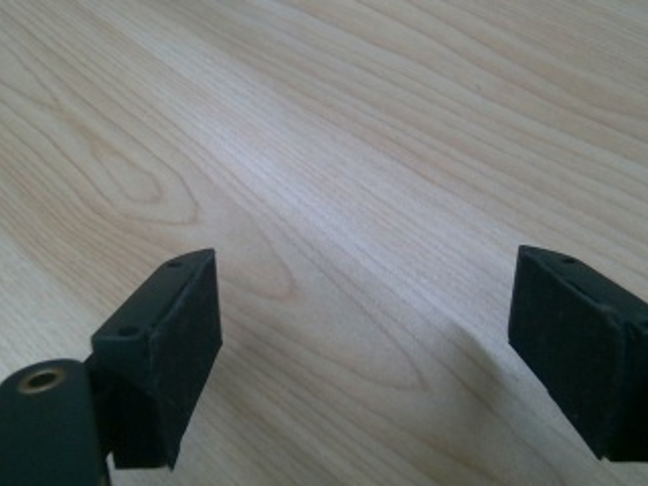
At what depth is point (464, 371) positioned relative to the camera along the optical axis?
4.29 inches

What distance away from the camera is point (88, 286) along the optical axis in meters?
0.116

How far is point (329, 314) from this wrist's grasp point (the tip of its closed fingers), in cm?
1.5

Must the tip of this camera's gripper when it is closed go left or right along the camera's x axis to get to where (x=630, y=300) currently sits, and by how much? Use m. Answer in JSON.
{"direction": "right", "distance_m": 0.038}

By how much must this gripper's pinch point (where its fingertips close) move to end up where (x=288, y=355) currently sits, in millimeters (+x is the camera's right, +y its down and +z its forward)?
(-19, 21, -3)

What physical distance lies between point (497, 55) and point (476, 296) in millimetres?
103

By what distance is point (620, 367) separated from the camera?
6.3 centimetres

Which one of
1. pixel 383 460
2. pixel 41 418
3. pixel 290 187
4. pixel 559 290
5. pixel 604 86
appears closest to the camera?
pixel 41 418

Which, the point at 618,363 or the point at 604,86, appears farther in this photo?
the point at 604,86

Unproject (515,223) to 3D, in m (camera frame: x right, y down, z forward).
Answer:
(0.057, -0.006, 0.131)

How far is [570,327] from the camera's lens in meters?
0.074

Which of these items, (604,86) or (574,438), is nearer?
(574,438)

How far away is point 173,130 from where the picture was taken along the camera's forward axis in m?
0.143

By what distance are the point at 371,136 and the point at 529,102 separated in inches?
2.40

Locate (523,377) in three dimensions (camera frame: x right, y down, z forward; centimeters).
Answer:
(5.0, 3.4, 10.9)

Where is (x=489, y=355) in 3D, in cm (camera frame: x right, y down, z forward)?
(4.2, 2.9, 11.1)

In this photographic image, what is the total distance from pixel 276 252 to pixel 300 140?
41 mm

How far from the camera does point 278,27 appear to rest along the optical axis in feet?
0.561

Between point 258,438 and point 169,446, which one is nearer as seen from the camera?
point 169,446

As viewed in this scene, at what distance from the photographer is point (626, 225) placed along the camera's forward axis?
132mm

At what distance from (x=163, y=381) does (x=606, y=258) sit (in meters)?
0.124

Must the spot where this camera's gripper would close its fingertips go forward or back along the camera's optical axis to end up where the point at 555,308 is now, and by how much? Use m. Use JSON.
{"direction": "back", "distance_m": 0.035}

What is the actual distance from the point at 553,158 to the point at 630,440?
10.2 cm

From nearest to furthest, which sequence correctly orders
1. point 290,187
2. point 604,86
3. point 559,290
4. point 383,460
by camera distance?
point 559,290 → point 383,460 → point 290,187 → point 604,86

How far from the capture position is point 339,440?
101 millimetres

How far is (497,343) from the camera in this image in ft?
0.370

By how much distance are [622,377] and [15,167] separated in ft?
0.524
